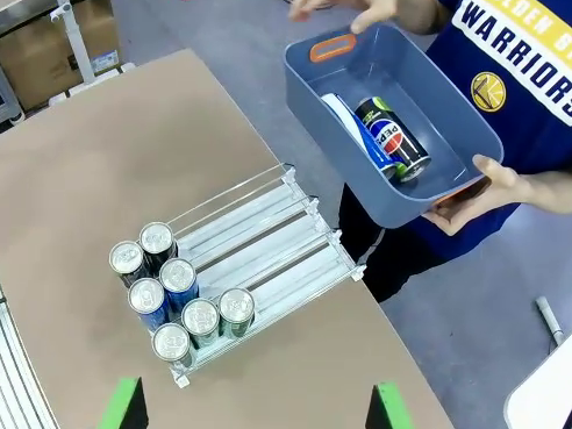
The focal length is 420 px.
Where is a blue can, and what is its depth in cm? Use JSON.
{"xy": [147, 295], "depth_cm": 57.2}
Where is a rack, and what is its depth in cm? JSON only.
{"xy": [259, 237], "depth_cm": 76.2}
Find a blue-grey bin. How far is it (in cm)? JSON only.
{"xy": [379, 61], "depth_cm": 56.9}
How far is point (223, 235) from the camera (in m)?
0.76
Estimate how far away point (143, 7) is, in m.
2.14
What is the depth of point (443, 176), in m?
0.54
